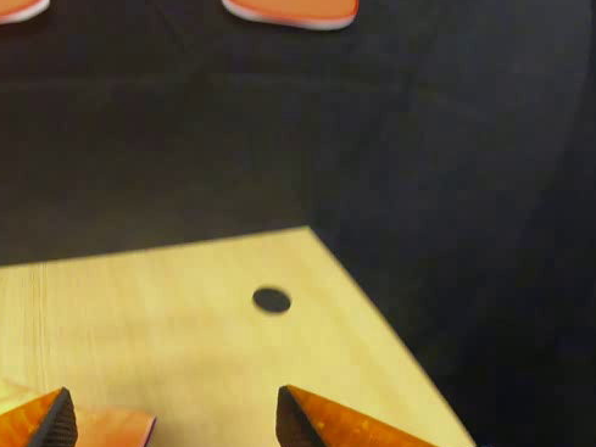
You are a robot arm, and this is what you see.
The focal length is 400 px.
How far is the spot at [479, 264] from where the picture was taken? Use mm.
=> 579 mm or so.
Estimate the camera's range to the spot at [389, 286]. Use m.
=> Depth: 0.69 m.
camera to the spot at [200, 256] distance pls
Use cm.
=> It's roughly 55 cm from the lens.
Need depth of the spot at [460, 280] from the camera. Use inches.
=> Depth: 24 in.
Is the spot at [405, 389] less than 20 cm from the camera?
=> no
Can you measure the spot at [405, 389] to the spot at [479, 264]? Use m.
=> About 0.26 m.
